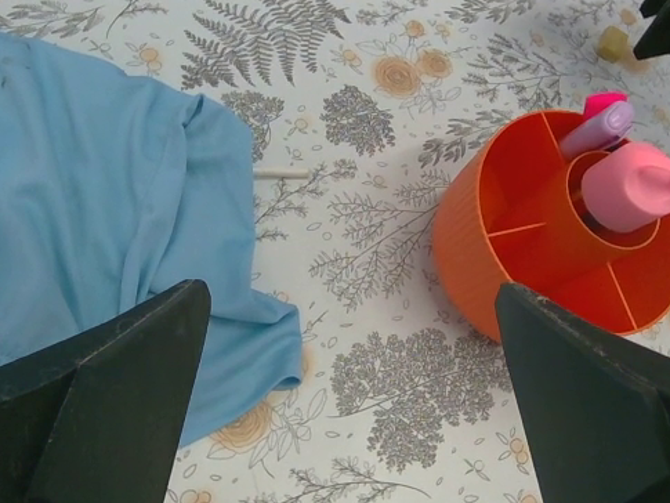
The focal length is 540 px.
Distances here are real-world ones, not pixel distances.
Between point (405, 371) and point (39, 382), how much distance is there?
0.998 ft

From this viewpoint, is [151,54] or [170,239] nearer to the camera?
[170,239]

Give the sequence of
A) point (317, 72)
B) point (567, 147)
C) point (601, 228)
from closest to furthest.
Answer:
point (601, 228) → point (567, 147) → point (317, 72)

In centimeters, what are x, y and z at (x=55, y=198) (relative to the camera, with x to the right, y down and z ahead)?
(-16.3, -3.1, 32.0)

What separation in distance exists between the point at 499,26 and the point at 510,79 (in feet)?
0.193

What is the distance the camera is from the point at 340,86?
427mm

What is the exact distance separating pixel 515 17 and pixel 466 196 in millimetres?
283

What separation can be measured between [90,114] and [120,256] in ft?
0.316

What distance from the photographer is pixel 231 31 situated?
42.1cm

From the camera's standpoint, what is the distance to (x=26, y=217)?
311 mm

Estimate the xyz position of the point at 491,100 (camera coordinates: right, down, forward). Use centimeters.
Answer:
(13.6, -13.1, 45.9)

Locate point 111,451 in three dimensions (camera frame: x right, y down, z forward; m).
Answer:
(-0.038, 0.034, 0.095)

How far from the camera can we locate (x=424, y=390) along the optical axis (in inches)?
14.28

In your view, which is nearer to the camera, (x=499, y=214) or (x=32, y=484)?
(x=32, y=484)

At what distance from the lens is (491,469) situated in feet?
1.167

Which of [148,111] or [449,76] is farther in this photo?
[449,76]

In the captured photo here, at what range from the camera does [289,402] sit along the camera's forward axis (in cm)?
34.0

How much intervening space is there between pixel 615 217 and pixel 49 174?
0.321m

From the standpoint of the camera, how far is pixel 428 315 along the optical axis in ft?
1.250

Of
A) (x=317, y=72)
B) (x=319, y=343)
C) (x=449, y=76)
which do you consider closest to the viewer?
(x=319, y=343)

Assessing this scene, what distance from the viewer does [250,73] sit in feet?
1.350

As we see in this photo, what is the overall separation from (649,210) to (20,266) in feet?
1.091

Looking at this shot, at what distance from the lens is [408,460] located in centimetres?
34.5
